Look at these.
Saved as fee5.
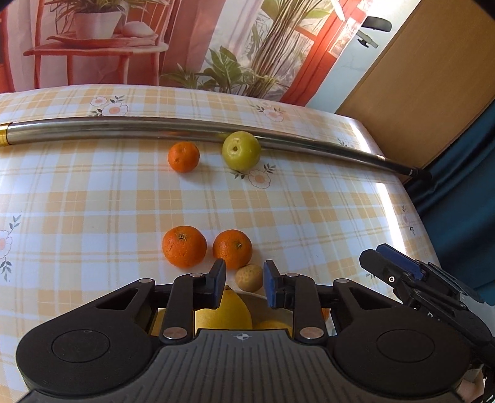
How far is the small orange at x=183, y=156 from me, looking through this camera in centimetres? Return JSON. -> {"estimate_cm": 24.0}
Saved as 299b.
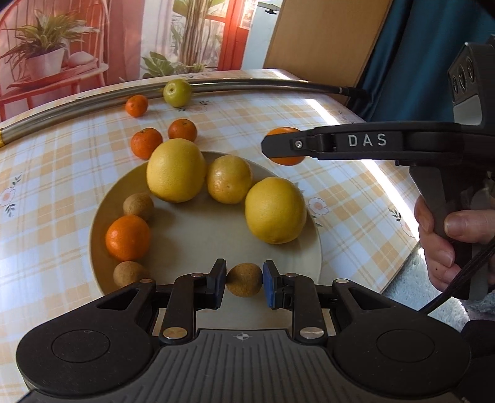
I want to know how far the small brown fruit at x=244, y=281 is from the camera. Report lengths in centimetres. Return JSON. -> {"estimate_cm": 12.9}
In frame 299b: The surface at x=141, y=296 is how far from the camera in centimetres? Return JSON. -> {"estimate_cm": 7.7}
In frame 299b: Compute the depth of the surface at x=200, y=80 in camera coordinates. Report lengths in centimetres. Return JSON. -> {"estimate_cm": 38.1}
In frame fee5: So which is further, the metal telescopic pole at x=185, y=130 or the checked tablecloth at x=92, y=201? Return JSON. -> {"estimate": "metal telescopic pole"}
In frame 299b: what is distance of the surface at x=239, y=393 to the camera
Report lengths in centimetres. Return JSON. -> {"estimate_cm": 3.8}
